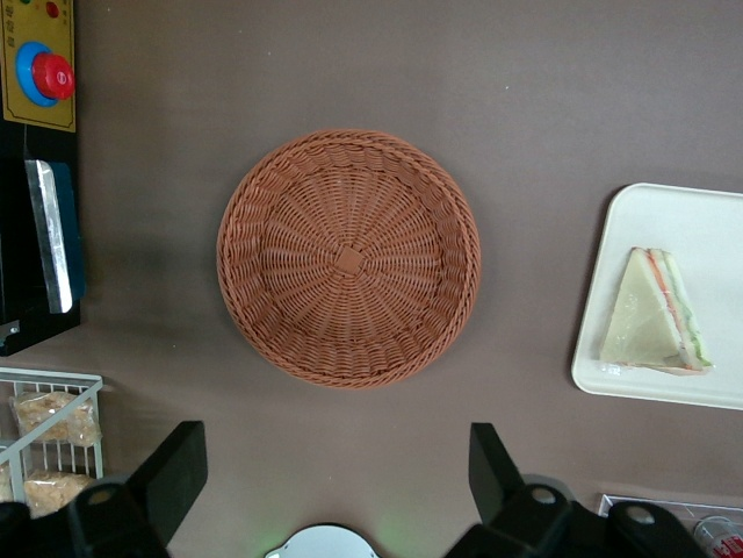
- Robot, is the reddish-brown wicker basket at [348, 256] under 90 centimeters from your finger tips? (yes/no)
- yes
